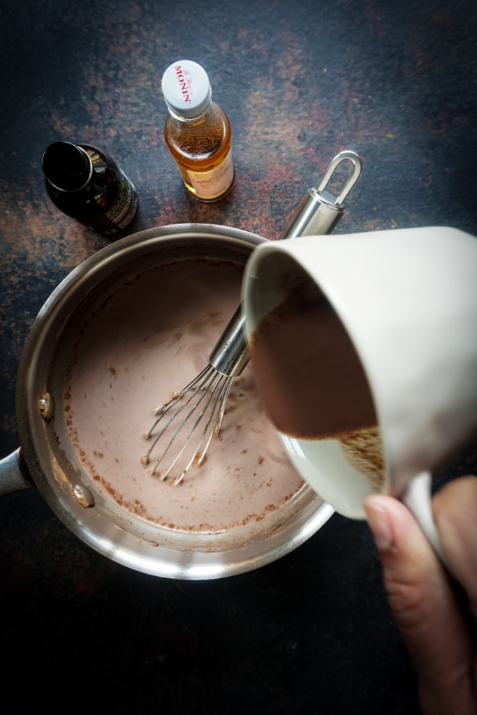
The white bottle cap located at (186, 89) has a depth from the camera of 9 inches.
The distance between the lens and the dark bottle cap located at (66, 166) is 10 inches.
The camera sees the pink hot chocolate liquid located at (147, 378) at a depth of 12 inches.
